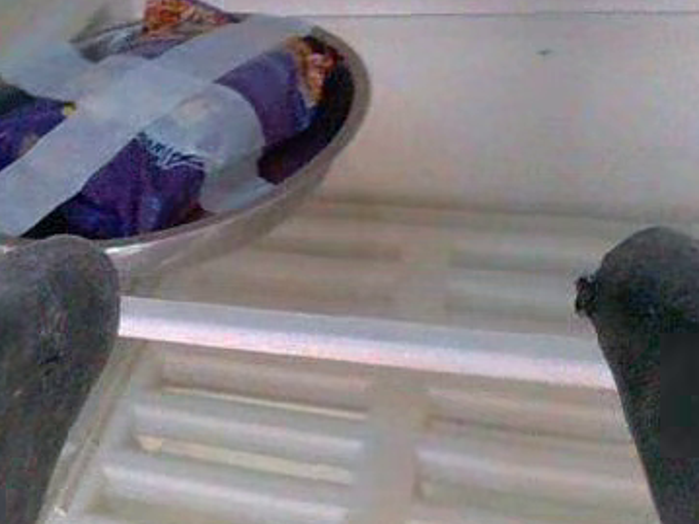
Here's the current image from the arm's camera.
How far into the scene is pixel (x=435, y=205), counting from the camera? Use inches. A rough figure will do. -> 19 inches
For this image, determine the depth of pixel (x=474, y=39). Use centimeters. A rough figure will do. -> 41 centimeters
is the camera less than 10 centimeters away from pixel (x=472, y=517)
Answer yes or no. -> no
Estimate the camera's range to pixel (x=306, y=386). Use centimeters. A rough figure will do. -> 41 centimeters
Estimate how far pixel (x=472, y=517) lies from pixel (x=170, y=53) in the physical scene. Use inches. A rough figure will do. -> 9 inches
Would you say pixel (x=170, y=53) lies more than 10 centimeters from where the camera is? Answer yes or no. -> yes
